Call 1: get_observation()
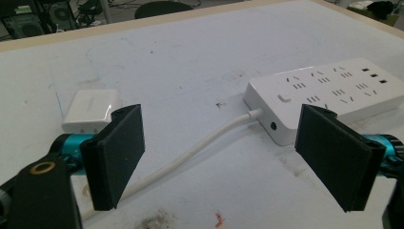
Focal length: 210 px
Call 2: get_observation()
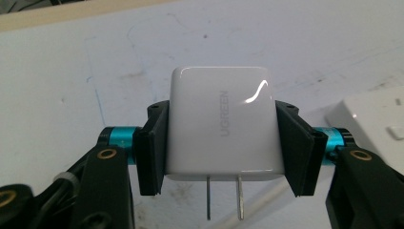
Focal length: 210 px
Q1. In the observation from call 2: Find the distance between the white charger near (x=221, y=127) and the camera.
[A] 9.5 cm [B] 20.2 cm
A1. A

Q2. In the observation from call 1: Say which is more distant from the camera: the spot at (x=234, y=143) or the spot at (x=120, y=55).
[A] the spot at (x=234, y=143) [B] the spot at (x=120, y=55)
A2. B

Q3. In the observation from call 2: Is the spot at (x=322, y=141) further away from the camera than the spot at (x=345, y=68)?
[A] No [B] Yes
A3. A

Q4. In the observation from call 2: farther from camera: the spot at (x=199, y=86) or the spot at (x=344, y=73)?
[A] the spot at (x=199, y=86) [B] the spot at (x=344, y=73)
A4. B

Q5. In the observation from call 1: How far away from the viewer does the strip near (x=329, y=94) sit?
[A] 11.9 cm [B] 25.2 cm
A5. B

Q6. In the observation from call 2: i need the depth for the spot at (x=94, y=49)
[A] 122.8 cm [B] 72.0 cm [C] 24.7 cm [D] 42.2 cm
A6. C

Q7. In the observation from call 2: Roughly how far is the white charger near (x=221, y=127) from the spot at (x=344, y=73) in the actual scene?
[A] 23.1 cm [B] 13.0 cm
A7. A

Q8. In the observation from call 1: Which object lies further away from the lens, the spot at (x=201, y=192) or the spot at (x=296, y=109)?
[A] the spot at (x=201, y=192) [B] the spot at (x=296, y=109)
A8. B

